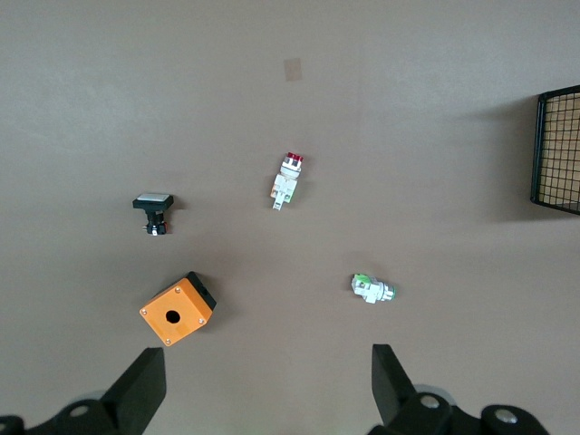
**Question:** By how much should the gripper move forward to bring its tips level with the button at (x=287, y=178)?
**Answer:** 34.1 centimetres

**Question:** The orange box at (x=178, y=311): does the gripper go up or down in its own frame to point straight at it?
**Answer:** Down

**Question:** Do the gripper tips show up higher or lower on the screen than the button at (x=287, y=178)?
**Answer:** Lower

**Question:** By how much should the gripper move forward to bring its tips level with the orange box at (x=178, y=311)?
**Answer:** 33.8 centimetres

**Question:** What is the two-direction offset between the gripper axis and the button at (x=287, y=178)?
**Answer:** Right by 0.2 centimetres, up by 9.4 centimetres

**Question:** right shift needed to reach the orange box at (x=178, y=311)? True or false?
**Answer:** False

